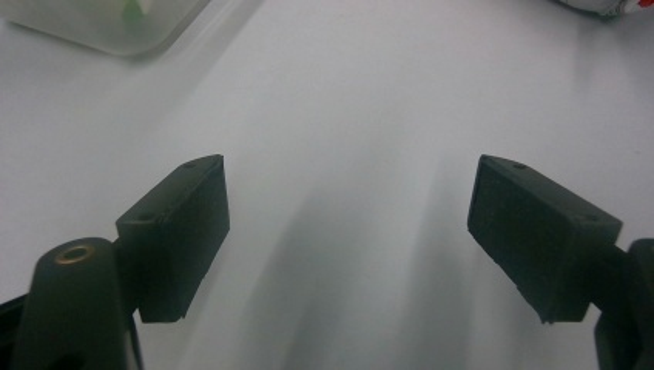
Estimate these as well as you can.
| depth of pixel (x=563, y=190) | 8 centimeters |
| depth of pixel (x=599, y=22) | 16 centimeters |
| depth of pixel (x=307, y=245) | 12 centimeters |
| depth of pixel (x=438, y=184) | 13 centimeters |
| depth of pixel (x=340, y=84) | 15 centimeters |
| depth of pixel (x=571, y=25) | 16 centimeters |
